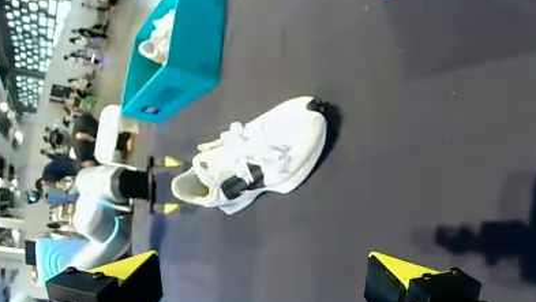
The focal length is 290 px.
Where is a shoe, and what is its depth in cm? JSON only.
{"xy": [270, 152], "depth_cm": 37.1}
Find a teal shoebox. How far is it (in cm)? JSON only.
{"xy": [158, 90], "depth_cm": 66.1}
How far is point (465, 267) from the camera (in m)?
0.233
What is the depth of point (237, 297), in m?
0.495
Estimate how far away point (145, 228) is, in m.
0.899
